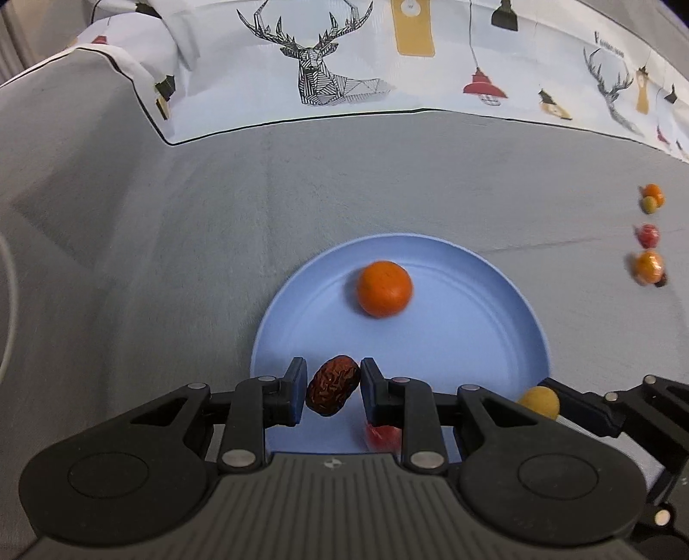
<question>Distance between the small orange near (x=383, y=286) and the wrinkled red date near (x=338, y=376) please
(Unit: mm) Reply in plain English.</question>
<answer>Between the small orange near (x=383, y=286) and the wrinkled red date near (x=338, y=376), the distance is 89 millimeters.</answer>
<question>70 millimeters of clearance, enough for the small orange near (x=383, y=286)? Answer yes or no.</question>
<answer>yes</answer>
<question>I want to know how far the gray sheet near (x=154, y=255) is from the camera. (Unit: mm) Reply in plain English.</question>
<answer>The estimated depth of the gray sheet near (x=154, y=255) from the camera is 249 millimeters.</answer>
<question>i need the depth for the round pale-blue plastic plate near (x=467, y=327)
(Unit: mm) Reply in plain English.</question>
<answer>The round pale-blue plastic plate near (x=467, y=327) lies at roughly 213 millimeters from the camera.</answer>
